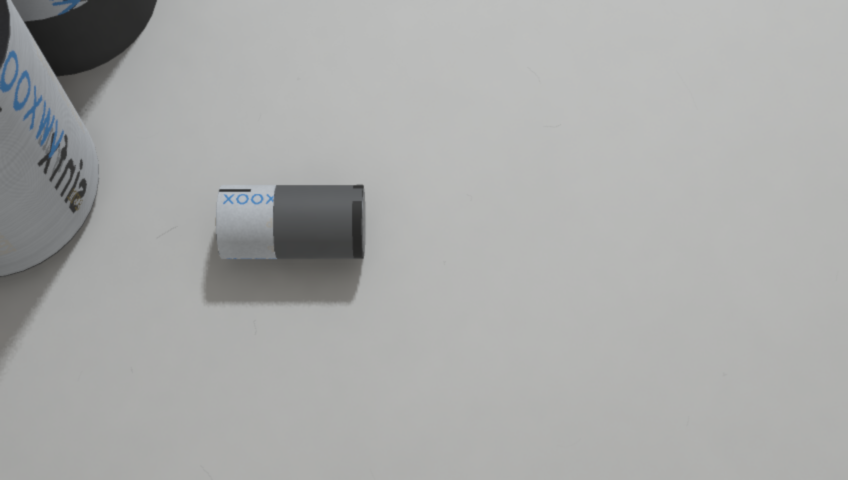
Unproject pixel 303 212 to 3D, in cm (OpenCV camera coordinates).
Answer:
(-4.1, -0.9, 39.9)

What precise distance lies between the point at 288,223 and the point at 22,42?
10.4 centimetres

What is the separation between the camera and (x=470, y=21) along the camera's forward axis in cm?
45.5

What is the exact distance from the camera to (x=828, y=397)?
0.405m

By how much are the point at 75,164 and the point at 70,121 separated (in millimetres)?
15

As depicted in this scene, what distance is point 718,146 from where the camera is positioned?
43.8 centimetres

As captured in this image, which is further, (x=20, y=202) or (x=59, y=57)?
(x=59, y=57)

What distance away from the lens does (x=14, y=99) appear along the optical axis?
0.340 m

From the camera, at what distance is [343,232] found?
0.399 metres

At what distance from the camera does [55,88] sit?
1.237ft

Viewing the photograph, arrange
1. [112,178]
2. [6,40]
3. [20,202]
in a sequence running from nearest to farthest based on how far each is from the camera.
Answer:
[6,40], [20,202], [112,178]

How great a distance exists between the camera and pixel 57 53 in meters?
0.430

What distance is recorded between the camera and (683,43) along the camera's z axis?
45.3 centimetres

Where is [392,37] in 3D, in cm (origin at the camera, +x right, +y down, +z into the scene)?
(-1.2, -7.8, 45.3)

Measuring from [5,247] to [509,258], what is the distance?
0.173 meters

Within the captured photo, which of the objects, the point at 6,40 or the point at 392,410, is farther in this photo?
the point at 392,410

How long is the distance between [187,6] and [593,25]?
158 millimetres
